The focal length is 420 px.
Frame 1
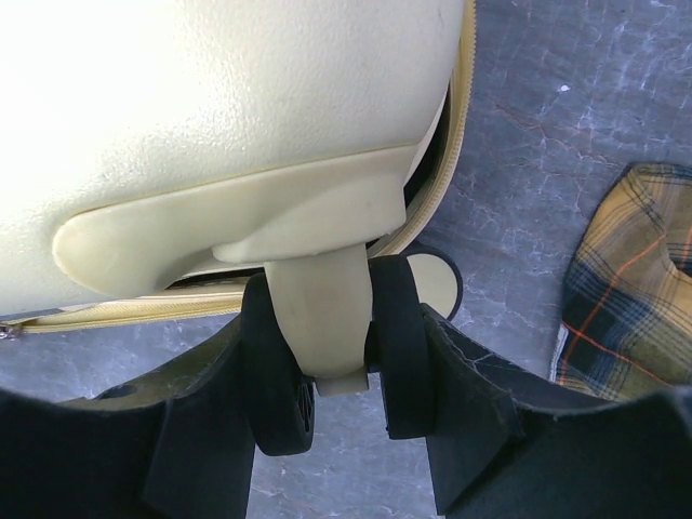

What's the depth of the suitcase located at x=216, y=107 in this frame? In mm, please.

69

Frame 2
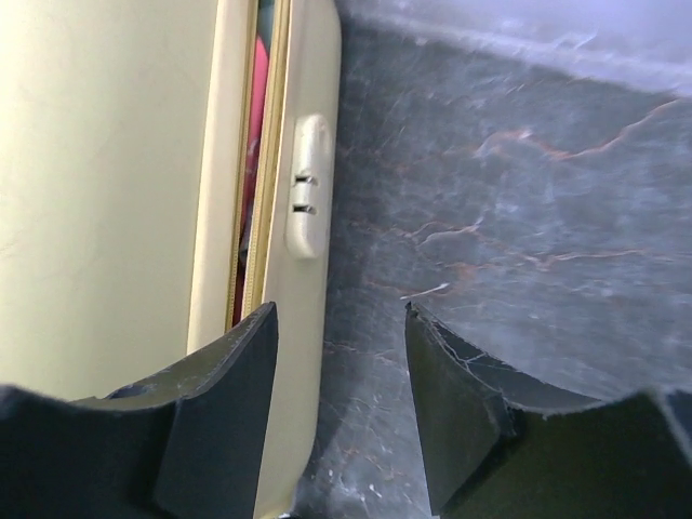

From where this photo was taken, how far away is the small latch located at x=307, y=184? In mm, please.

236

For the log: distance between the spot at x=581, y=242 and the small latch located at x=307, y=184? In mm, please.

157

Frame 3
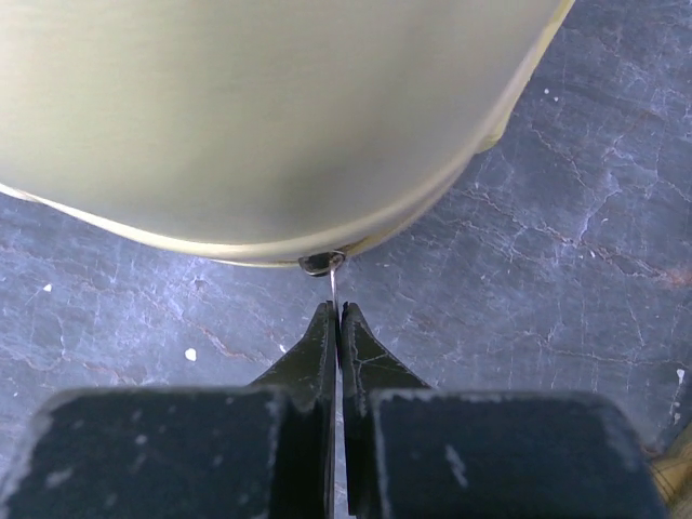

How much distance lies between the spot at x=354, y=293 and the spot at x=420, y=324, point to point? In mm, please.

43

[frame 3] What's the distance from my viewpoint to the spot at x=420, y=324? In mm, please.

250

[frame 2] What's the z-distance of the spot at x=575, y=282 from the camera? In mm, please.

234

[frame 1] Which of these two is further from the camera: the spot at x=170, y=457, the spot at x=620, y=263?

spot at x=620, y=263

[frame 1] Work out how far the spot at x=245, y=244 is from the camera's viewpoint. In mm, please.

86

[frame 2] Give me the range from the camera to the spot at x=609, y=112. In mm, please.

238

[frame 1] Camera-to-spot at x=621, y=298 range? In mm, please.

260

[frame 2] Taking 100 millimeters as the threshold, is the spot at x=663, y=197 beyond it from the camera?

Yes.

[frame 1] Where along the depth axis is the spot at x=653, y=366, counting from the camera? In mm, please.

257

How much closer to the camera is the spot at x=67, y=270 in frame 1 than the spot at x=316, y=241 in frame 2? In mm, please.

161

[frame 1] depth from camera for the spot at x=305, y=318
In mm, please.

101

